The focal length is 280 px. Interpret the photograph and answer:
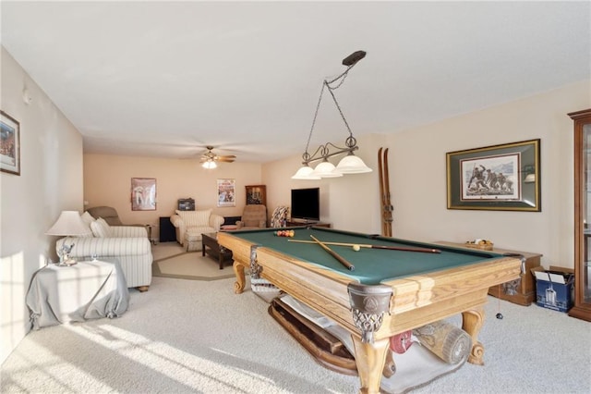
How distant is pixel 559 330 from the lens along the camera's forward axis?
97.7 inches

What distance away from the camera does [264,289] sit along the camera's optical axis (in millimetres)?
3064

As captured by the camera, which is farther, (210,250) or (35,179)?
(210,250)

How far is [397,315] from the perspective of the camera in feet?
5.14

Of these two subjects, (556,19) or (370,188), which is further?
(370,188)

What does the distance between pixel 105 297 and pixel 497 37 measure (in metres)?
4.09

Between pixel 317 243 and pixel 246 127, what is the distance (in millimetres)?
2528

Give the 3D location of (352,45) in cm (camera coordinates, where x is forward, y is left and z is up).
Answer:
(210, -42, 112)

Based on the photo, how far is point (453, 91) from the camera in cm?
307

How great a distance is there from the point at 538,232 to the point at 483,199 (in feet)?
2.28

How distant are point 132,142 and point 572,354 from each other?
6694 mm

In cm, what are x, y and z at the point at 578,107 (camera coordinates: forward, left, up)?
(292, -293, 92)

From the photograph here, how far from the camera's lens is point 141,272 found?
3580mm

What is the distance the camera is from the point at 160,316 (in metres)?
2.82

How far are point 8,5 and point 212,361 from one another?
256 cm

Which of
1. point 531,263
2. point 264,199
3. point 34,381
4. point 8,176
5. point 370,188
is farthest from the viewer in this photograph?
point 264,199

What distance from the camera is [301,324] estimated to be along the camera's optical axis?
2422 mm

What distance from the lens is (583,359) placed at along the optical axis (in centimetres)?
204

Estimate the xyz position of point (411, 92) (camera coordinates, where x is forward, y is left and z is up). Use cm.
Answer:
(306, -126, 114)

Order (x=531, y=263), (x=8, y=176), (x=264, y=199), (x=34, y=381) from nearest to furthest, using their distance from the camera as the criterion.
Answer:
(x=34, y=381) → (x=8, y=176) → (x=531, y=263) → (x=264, y=199)

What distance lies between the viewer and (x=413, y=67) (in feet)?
8.09

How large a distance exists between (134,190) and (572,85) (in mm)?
8305

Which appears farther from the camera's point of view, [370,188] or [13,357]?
[370,188]
